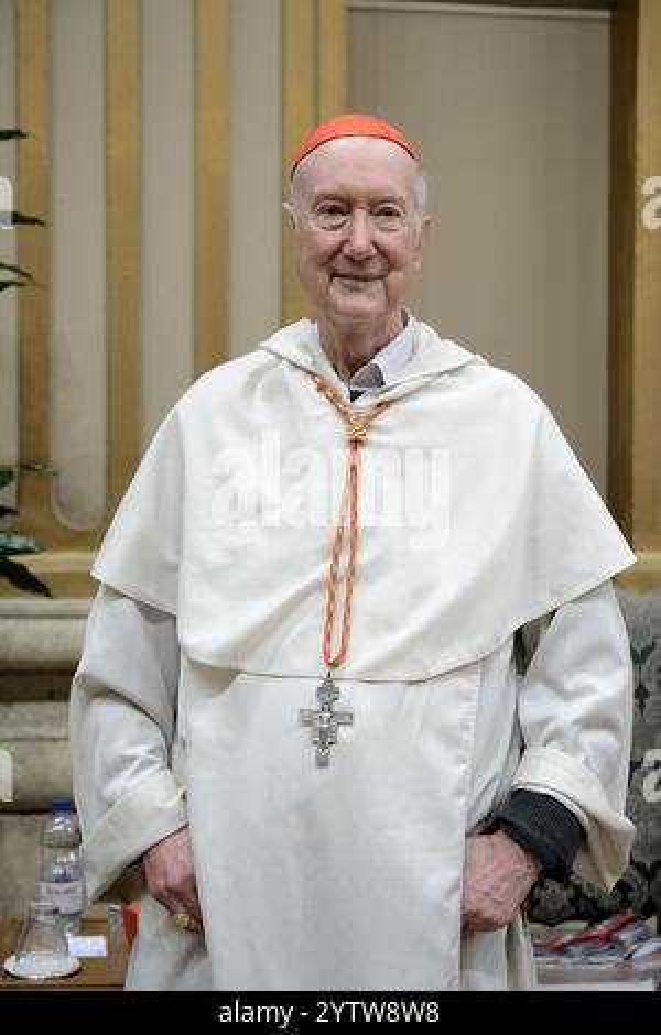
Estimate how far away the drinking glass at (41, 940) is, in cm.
256.8
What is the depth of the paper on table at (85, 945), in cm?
270.1
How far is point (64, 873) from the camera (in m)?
3.000
